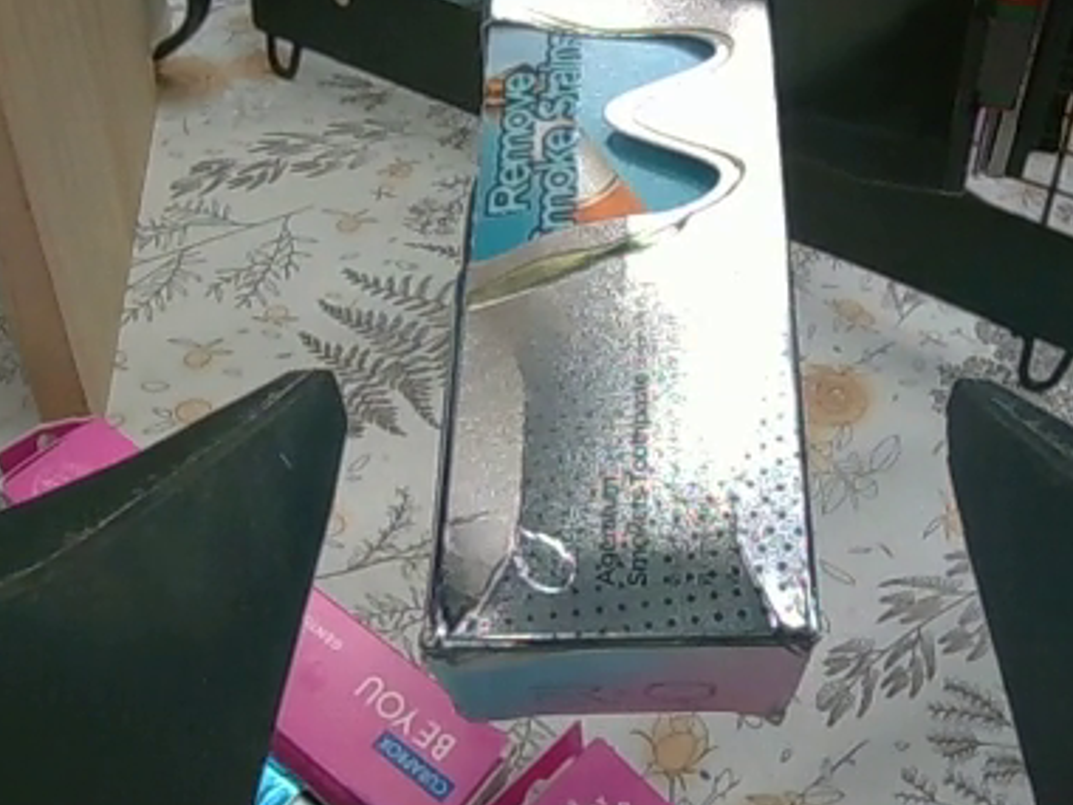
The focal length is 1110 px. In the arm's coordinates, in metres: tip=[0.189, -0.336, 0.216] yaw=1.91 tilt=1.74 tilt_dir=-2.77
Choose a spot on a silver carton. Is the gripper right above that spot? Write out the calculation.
Silver carton: pixel (622, 569)
Where the gripper would land: (642, 403)
Gap right in the image ≈ -0.002 m
Gap up in the image ≈ -0.027 m
Image right, in the arm's axes = (cos(yaw), sin(yaw)) = (cos(1.91), sin(1.91)) = (-0.333, 0.943)
Image up, in the arm's axes = (-sin(yaw), cos(yaw)) = (-0.943, -0.333)
Move = gap right * image right + gap up * image up = -0.002 * (-0.333, 0.943) + (-0.027) * (-0.943, -0.333) = (0.026, 0.007) m
New position = tip + move = (0.189, -0.336) + (0.026, 0.007) = (0.215, -0.329) m
Distance to move = sqrt(0.026^2 + 0.007^2) = 0.027 m
Lined up (within 0.02 m)? 0.027 >= 0.02, so no
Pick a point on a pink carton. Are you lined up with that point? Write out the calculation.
Pink carton: pixel (376, 741)
Where the gripper would land: (642, 403)
Gap right in the image ≈ -0.035 m
Gap up in the image ≈ 0.027 m, after correcting for the viewing angle (in raw pixels, the point is below the landing spot)
Image right, in the arm's axes = (cos(yaw), sin(yaw)) = (cos(1.91), sin(1.91)) = (-0.333, 0.943)
Image up, in the arm's axes = (-sin(yaw), cos(yaw)) = (-0.943, -0.333)
Move = gap right * image right + gap up * image up = -0.035 * (-0.333, 0.943) + 0.027 * (-0.943, -0.333) = (-0.014, -0.042) m
New position = tip + move = (0.189, -0.336) + (-0.014, -0.042) = (0.175, -0.378) m
Distance to move = sqrt((-0.014)^2 + (-0.042)^2) = 0.044 m
Lined up (within 0.02 m)? 0.044 >= 0.02, so no
